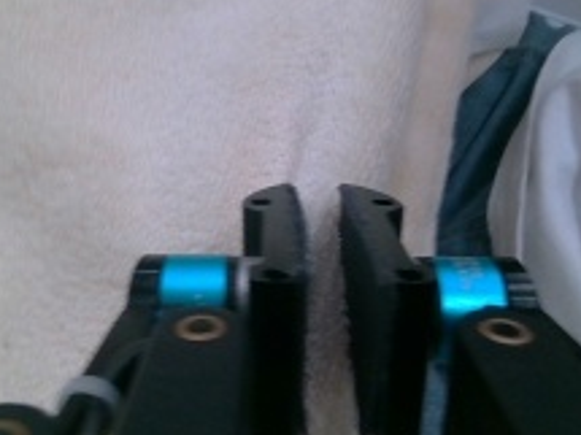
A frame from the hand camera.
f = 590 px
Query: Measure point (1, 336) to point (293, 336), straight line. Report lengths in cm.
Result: The direct distance between point (1, 336) and point (293, 336) works out to 5.4 centimeters.
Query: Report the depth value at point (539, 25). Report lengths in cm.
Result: In this image, the depth of point (539, 25) is roughly 35.4 centimeters.
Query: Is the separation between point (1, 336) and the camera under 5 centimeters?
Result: No
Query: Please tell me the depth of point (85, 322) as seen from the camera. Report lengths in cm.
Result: Point (85, 322) sits 10.3 centimeters from the camera.
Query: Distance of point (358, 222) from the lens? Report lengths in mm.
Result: The distance from the camera to point (358, 222) is 94 millimeters.
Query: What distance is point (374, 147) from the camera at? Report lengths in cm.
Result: Point (374, 147) appears at a camera distance of 13.8 centimeters.
